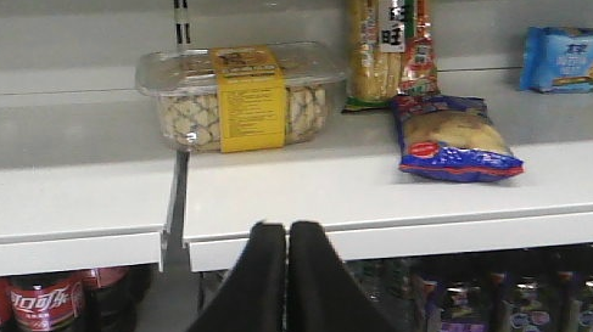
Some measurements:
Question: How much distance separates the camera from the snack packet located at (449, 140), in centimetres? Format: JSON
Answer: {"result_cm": 61.1}

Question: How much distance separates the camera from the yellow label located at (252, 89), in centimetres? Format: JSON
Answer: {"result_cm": 63.5}

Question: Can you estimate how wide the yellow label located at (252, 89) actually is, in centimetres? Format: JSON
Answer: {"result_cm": 7.1}

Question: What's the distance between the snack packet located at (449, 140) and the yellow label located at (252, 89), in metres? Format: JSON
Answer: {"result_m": 0.209}

